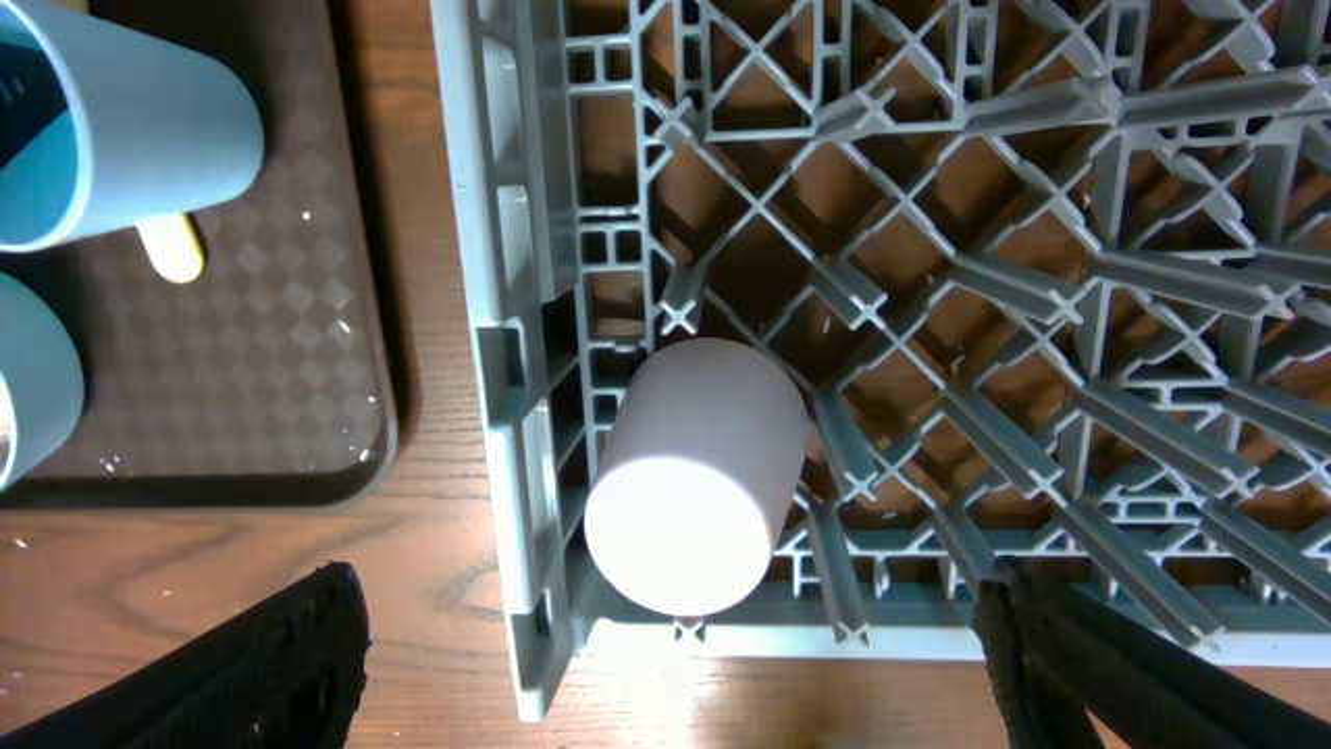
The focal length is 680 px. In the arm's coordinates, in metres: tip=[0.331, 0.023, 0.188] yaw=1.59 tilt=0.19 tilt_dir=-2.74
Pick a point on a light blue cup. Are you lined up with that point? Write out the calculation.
Light blue cup: at (150, 146)
Where the gripper would land: (692, 362)
Gap right in the image ≈ -0.166 m
Gap up in the image ≈ 0.072 m
Image right, in the arm's axes = (cos(yaw), sin(yaw)) = (cos(1.59), sin(1.59)) = (-0.019, 1.000)
Image up, in the arm's axes = (-sin(yaw), cos(yaw)) = (-1.000, -0.019)
Move = gap right × image right + gap up × image up = -0.166 × (-0.019, 1.000) + 0.072 × (-1.000, -0.019) = (-0.069, -0.167) m
New position = tip + move = (0.331, 0.023) + (-0.069, -0.167) = (0.262, -0.144) m
Distance to move = √((-0.069)² + (-0.167)²) = 0.181 m
Lined up (within 0.02 m)? 0.181 ≥ 0.02, so no
